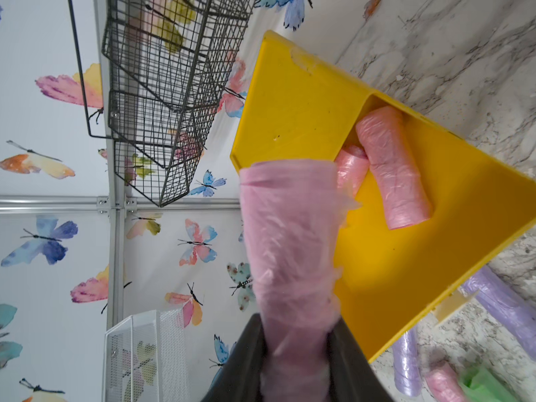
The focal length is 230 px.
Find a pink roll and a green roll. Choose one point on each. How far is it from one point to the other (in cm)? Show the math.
Pink roll: at (381, 129), depth ≈ 20.3 cm
Green roll: at (481, 387), depth ≈ 26.0 cm
Offset across the image ≈ 29.6 cm
Depth offset = 26.0 - 20.3 = 5.7 cm
Total distance = sqrt(offset across the image^2 + depth offset^2) = sqrt(29.6^2 + 5.7^2) = 30.1 cm
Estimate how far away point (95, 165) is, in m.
0.525
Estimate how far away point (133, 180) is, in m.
0.601
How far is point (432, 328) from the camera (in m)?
0.336
